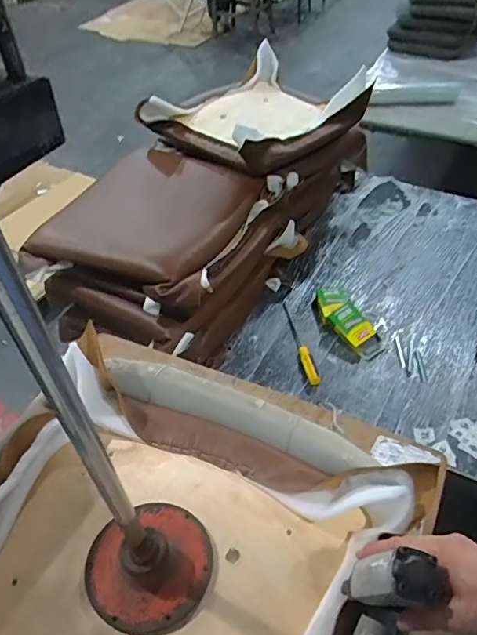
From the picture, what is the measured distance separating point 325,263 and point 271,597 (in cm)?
109.4

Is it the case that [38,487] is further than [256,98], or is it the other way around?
[256,98]

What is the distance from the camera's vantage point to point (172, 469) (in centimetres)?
66.2

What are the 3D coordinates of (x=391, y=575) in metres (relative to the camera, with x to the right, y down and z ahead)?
(0.137, 0.231, 0.422)

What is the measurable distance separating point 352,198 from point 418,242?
0.298 meters

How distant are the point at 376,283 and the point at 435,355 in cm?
28.8

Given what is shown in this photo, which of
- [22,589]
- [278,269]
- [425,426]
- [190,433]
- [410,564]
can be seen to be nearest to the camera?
[410,564]

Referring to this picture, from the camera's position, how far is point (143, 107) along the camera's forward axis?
4.588 ft

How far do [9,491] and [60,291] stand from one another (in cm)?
76.3

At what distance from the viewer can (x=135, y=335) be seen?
1.256 metres

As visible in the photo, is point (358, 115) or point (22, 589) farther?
point (358, 115)

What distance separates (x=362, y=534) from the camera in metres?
0.576

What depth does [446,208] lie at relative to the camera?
164.9 cm

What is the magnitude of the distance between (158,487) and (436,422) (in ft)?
2.342

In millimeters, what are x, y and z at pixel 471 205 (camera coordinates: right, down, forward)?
(753, -358, 1624)

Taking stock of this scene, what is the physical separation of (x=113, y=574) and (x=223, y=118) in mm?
1223

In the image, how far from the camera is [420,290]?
1.404 metres

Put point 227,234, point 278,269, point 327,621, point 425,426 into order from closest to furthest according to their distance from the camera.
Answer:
point 327,621, point 425,426, point 227,234, point 278,269

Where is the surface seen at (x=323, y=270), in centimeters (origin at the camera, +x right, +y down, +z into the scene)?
(25.2, -13.7, 147.9)

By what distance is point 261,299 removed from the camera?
1409 millimetres

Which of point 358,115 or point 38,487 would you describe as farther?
point 358,115

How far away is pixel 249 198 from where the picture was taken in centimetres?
127.2

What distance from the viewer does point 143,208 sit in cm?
133.5
